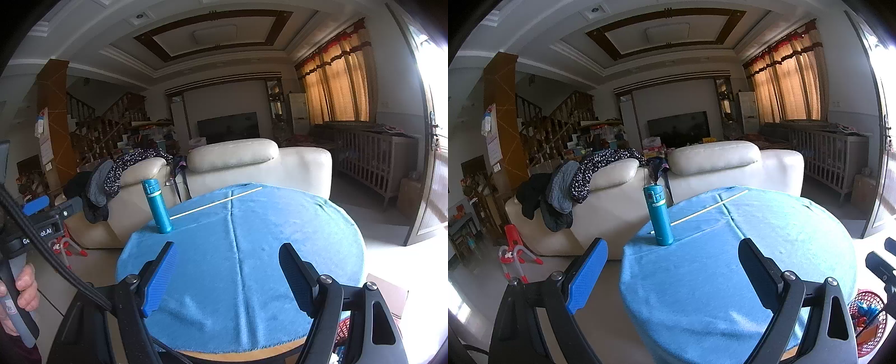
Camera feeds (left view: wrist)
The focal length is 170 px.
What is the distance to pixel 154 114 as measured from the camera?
453.6cm

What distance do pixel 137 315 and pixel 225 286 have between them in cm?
37.3

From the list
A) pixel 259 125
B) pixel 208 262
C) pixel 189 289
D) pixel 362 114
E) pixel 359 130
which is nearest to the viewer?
pixel 189 289

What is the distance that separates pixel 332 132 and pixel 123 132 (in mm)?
4418

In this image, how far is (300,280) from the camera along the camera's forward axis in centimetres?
8.4

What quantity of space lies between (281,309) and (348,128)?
2.442m

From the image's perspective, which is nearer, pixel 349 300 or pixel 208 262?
pixel 349 300

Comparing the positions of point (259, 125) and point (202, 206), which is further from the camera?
point (259, 125)

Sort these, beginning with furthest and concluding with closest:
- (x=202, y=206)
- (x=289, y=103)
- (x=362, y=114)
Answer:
(x=289, y=103), (x=362, y=114), (x=202, y=206)

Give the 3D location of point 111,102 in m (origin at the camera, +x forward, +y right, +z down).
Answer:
(3.460, -3.217, -2.650)

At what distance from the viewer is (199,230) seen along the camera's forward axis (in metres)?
0.650

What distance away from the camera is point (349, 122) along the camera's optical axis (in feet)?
6.535

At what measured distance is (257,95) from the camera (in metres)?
4.314

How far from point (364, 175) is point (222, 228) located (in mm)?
2109

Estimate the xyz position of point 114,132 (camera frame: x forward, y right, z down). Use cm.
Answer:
(296.5, -242.8, -142.2)

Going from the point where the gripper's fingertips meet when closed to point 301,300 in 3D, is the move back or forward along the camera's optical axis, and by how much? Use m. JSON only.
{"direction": "back", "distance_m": 0.051}

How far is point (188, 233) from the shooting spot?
635mm

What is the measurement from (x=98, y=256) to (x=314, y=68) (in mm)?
5392

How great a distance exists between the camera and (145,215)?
1130 millimetres

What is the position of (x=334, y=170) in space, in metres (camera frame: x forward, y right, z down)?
(2.445, 1.794, -0.448)

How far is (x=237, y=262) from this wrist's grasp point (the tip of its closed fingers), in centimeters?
36.3

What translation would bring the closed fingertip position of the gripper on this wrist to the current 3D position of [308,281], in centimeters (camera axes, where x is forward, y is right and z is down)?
(-5.3, 4.2, 0.8)

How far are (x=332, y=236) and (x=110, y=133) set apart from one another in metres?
3.891

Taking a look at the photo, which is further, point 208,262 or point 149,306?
point 208,262

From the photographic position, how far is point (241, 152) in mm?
922

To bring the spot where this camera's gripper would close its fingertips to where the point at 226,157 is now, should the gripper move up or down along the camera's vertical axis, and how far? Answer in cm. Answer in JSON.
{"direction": "up", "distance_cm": 25.5}

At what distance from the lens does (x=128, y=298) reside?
65 mm
